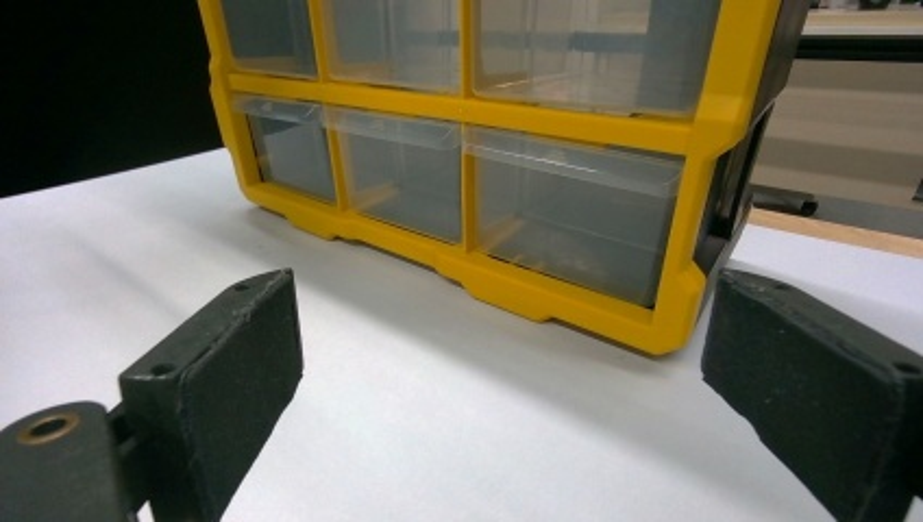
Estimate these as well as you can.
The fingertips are 105 mm off the table.
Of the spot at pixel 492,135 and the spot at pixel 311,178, the spot at pixel 311,178 is lower.
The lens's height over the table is 166 mm.
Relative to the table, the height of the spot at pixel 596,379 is 0 mm.
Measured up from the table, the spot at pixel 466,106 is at 114 mm.
